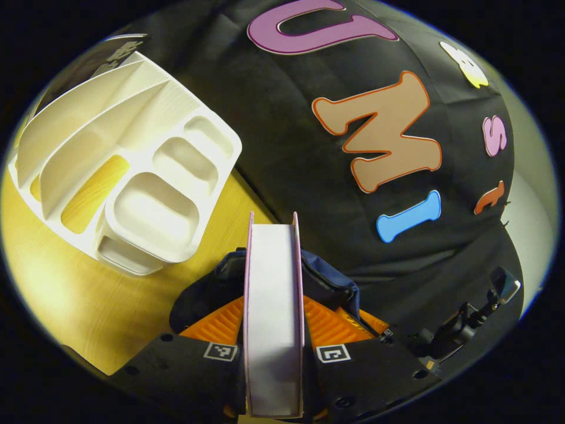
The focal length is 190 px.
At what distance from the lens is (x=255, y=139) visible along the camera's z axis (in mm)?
464

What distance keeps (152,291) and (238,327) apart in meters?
0.236

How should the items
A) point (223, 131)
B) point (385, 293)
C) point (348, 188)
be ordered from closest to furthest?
point (223, 131), point (348, 188), point (385, 293)

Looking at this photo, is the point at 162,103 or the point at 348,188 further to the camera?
the point at 348,188

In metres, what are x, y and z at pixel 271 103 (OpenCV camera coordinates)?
(-0.025, -0.290, 0.375)

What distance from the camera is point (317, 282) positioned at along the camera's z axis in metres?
0.205

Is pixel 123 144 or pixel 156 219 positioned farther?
pixel 123 144

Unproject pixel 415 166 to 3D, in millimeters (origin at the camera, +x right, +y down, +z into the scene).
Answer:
(357, -139, 401)

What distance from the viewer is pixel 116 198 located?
0.386 feet

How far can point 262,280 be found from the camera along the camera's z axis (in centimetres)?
11.8

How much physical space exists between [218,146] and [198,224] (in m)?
0.143

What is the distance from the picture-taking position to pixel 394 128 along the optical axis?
344mm

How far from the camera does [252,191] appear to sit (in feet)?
2.068

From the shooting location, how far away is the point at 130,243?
4.73 inches

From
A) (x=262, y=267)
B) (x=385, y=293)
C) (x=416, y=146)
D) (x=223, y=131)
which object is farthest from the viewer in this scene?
(x=385, y=293)

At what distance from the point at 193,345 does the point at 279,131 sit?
1.569 feet

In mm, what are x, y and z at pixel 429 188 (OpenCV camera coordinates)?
(444, -81, 439)

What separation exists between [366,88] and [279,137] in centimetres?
25.6

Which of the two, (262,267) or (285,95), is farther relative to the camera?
(285,95)

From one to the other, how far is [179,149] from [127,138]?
0.161 m

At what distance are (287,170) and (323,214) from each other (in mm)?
184

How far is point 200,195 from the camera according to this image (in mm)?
199

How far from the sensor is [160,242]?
0.484ft
